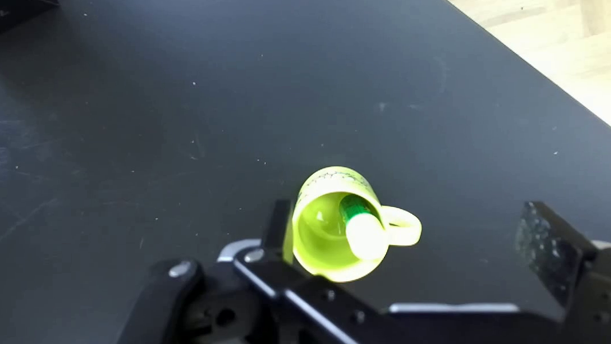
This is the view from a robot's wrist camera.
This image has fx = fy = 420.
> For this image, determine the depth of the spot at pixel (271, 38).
About 42.1 centimeters.
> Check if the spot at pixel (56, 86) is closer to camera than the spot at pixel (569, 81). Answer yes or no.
Yes.
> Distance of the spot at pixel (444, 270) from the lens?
About 46.6 centimeters.
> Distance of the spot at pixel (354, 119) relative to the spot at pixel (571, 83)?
About 104.3 centimeters.
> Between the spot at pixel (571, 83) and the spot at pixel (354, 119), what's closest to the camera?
The spot at pixel (354, 119).
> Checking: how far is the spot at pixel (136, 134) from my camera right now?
About 44.8 centimeters.
